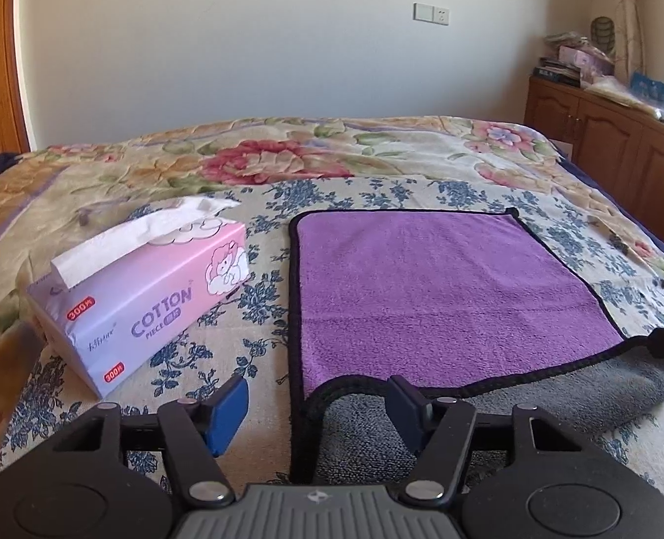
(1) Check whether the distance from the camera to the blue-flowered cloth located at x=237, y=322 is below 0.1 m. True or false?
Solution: False.
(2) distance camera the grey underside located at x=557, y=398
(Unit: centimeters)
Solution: 18.6 cm.
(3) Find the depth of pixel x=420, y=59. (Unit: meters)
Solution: 1.432 m.
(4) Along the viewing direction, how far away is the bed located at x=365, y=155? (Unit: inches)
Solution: 27.0 in.
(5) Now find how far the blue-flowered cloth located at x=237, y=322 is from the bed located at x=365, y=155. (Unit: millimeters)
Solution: 522 mm.
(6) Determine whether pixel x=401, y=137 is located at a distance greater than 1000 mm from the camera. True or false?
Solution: False.
